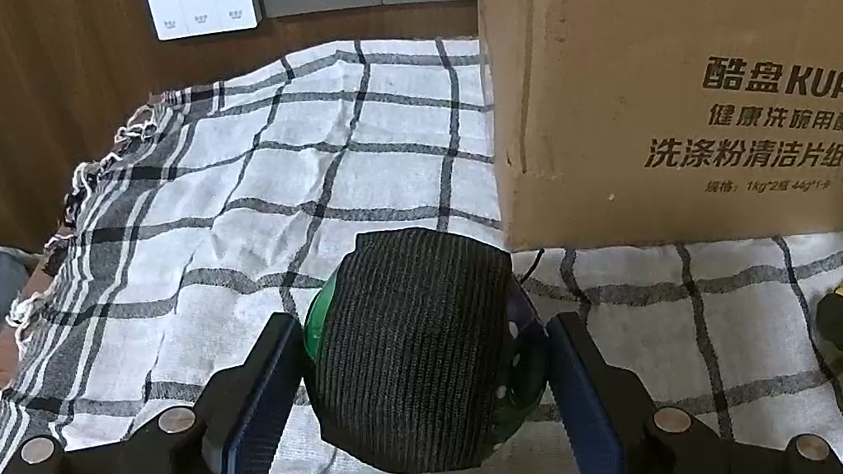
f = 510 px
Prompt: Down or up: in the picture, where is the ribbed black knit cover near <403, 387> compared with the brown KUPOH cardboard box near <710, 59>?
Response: down

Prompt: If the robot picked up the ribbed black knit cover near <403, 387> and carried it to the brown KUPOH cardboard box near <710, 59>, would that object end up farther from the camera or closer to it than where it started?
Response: farther

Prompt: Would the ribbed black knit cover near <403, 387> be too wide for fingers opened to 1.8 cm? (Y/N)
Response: Y

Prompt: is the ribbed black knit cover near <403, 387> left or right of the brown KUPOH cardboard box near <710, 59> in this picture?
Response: left

